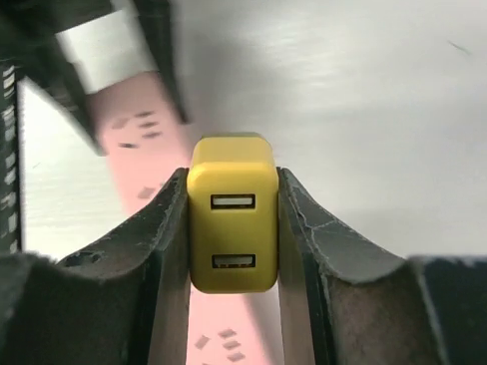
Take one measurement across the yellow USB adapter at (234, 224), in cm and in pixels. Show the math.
Real span ≈ 4.8 cm
Edges: (231, 136), (237, 292)
Apparent span = √((237 − 231)² + (292 − 136)²) = 156 px
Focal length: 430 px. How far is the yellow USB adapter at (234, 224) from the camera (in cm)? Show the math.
Depth = focal length × real span ÷ apparent span = 430 × 4.8 ÷ 156 = 13.2 cm
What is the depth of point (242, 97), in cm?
27.9
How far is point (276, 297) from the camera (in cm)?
25.0
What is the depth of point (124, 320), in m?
0.054
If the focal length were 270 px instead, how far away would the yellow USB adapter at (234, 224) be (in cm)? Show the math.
Depth = focal length × real span ÷ apparent span = 270 × 4.8 ÷ 156 = 8.3 cm
